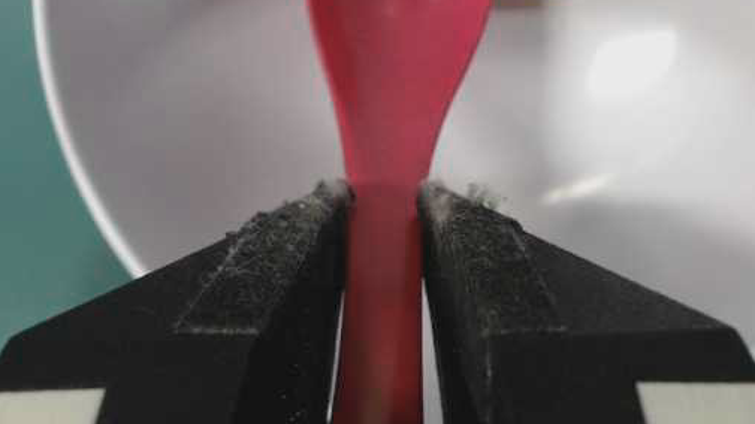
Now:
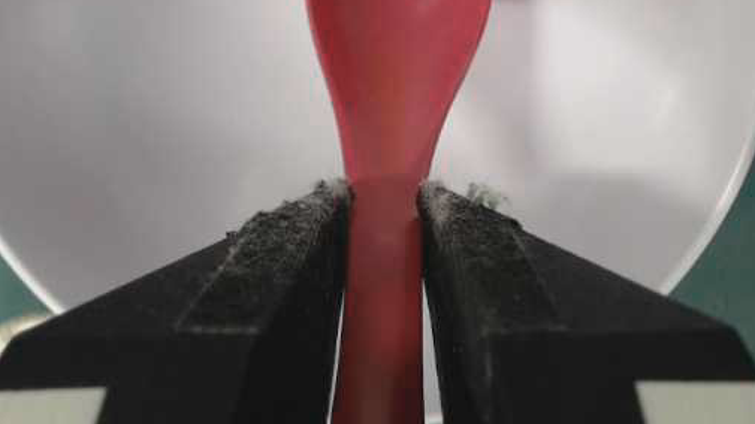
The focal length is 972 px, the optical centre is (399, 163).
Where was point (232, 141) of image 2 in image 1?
hidden
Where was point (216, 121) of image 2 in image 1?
hidden
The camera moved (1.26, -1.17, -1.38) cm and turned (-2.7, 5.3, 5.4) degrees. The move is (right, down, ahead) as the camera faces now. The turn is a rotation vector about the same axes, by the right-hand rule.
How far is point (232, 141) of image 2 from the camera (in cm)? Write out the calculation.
In image 1: hidden, so can't triangulate
Estimated depth: about 23.8 cm
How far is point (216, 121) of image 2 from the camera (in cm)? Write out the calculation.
In image 1: hidden, so can't triangulate
Estimated depth: about 23.6 cm
